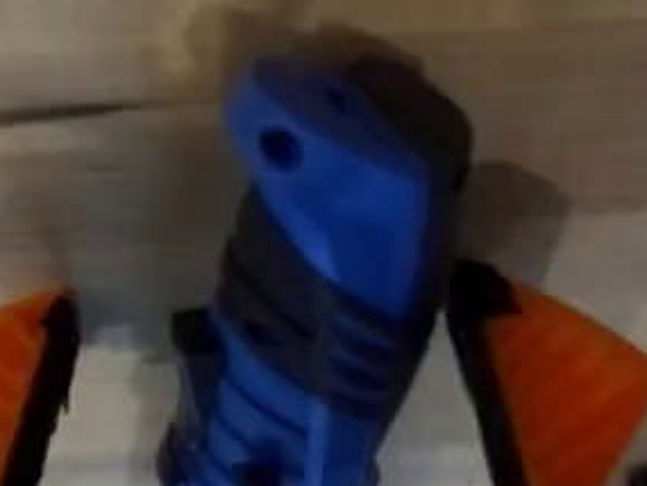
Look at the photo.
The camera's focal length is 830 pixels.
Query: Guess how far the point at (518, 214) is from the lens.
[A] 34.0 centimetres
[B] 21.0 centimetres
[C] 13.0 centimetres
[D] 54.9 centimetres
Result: B
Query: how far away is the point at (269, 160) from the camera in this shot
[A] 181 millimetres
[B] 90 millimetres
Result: A
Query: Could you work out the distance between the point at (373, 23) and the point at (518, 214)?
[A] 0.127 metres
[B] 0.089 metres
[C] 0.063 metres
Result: C
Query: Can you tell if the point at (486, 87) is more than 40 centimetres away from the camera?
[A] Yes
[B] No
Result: B
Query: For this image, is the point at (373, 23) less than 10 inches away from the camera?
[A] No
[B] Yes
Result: B
